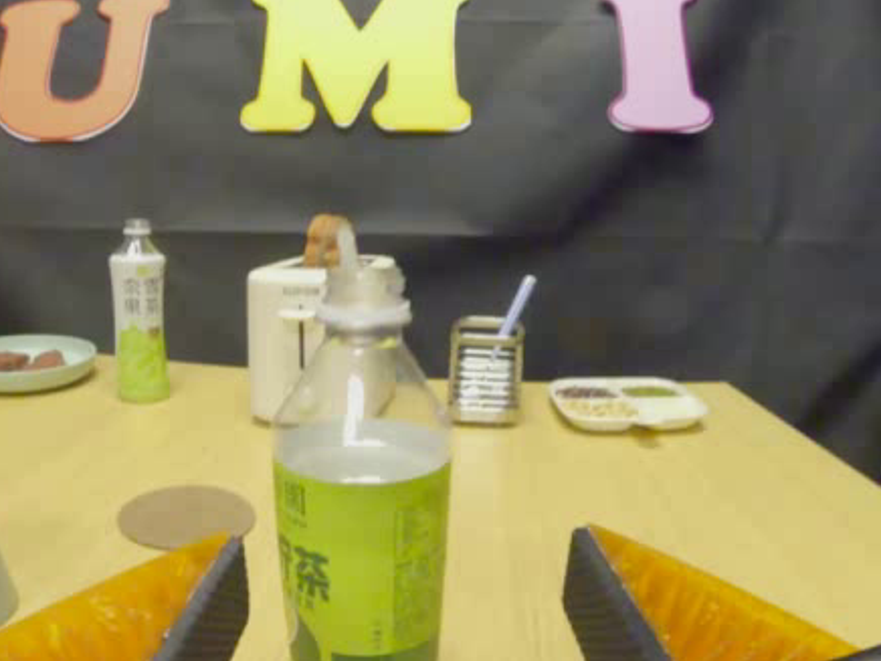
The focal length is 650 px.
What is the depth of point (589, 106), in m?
0.866
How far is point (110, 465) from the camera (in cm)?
47.8
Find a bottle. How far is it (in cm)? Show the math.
Pixel: (356, 427)
Edges: (275, 477), (447, 484)
Span in pixels = √((447 - 275)² + (484 - 477)²) = 172 px
True span ≈ 5.3 cm
Distance = focal length · true span / span in pixels = 650 · 5.3 / 172 = 20.0 cm
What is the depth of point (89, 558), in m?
0.320
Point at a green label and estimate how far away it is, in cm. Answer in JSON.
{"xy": [364, 528], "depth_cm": 18.3}
